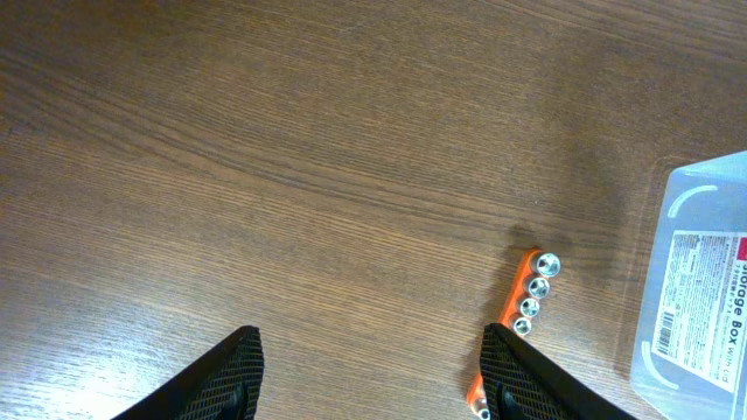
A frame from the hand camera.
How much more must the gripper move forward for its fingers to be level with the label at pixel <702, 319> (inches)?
3.2 in

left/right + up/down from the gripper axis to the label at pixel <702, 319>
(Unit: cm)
right 17.3 cm / down 6.6 cm

